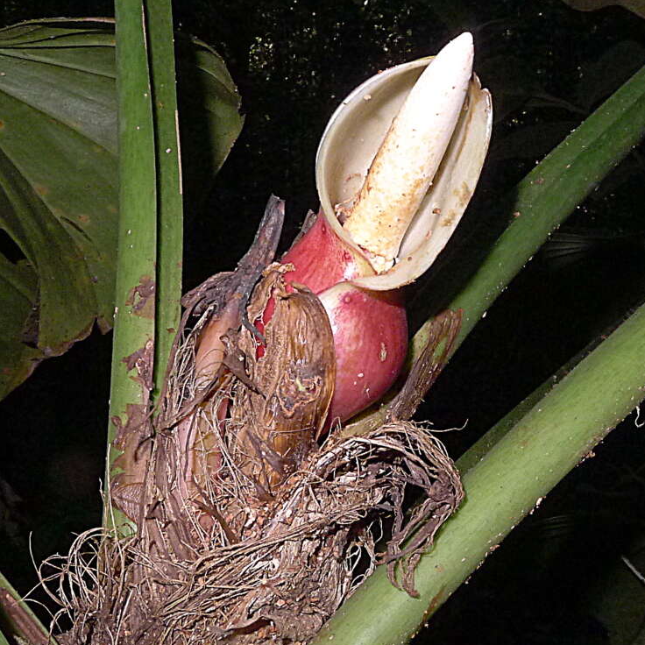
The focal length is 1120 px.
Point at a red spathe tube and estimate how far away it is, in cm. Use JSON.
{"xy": [353, 319], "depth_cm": 41.9}
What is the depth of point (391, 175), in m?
0.437
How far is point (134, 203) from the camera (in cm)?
44.6
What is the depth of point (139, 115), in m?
0.449
